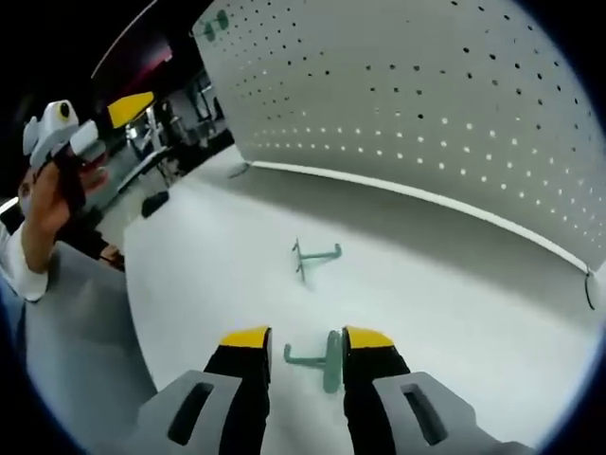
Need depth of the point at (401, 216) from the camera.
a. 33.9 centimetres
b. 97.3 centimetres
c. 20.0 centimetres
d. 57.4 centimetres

c

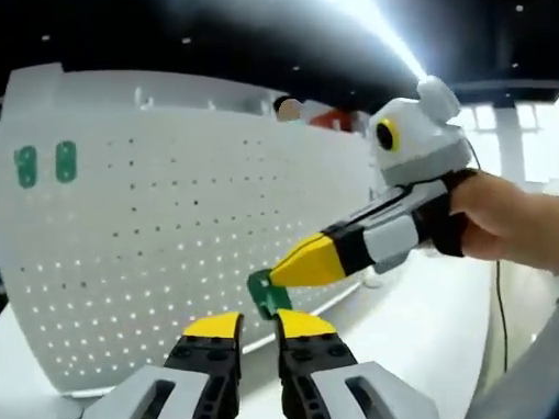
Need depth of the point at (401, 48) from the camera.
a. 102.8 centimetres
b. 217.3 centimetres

b

